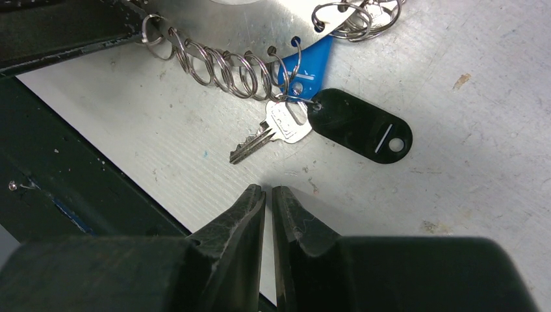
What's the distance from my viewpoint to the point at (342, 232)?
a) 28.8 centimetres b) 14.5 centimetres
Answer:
b)
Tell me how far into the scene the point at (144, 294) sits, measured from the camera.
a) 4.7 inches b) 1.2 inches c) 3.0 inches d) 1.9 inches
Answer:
b)
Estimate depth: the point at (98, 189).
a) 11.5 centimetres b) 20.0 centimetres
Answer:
b)
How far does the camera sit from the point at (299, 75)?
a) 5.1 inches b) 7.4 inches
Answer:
a)
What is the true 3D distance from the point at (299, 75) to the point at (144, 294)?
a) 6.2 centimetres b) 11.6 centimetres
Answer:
b)
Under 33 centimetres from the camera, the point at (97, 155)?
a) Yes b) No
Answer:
a)
